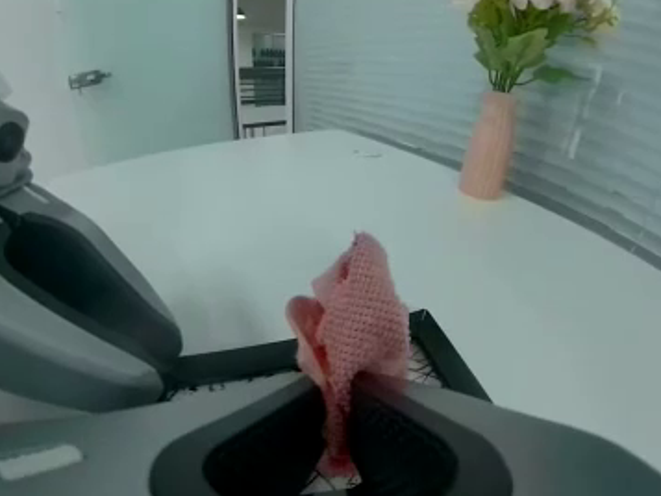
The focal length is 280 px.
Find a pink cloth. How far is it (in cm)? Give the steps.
Pixel: (354, 328)
Edge pixels: (301, 365), (409, 339)
Apparent span = √((409 - 301)² + (365 - 339)²) = 111 px
Real span ≈ 4.4 cm
Distance = focal length · real span / apparent span = 280 · 4.4 / 111 = 11.1 cm
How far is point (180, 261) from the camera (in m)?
0.197
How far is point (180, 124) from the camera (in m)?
1.415
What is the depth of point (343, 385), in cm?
9.7
